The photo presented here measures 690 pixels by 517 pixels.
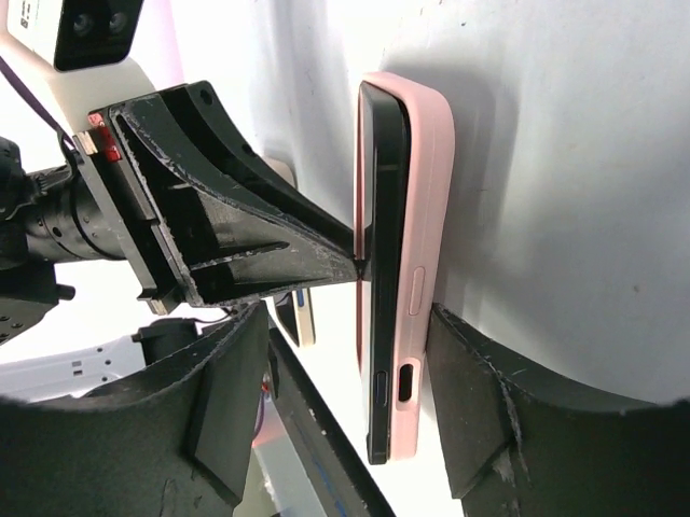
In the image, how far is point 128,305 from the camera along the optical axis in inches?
31.41

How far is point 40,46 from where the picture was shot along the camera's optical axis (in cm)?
16.4

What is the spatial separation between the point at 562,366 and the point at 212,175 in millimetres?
152

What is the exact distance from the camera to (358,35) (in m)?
0.177

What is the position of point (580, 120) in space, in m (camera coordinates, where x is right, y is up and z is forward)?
(0.054, 0.033, 0.097)

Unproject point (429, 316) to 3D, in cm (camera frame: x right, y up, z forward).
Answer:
(2.6, -1.8, 13.6)

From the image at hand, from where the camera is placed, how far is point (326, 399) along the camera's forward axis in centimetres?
35.0

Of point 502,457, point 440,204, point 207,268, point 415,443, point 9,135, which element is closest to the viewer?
point 502,457

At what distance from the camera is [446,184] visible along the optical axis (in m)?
0.117

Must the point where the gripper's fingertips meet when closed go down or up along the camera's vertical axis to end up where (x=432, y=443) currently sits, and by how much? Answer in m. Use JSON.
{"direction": "down", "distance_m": 0.070}

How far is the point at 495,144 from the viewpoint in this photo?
123mm

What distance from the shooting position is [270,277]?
20.3 cm

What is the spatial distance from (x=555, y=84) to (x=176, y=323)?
20.49 inches

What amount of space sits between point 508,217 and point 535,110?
0.101ft

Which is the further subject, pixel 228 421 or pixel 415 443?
pixel 415 443

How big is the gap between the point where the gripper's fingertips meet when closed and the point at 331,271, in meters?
0.047

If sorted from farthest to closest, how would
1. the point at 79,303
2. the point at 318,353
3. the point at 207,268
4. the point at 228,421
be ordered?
1. the point at 79,303
2. the point at 318,353
3. the point at 207,268
4. the point at 228,421

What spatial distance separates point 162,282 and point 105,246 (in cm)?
4.4

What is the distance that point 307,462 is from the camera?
453mm

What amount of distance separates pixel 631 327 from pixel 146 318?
86.8 cm

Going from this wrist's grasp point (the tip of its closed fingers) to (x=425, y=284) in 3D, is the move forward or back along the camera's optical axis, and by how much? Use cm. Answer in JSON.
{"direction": "back", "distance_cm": 1.9}

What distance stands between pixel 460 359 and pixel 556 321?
0.037 metres

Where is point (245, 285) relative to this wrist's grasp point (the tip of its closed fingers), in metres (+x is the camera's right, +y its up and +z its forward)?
(-0.050, 0.005, 0.058)

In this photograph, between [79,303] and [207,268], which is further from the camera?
[79,303]

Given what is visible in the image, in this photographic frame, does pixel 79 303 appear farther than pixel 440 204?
Yes

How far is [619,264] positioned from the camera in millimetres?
97

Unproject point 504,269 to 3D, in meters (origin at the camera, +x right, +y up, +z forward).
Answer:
(0.048, -0.003, 0.131)
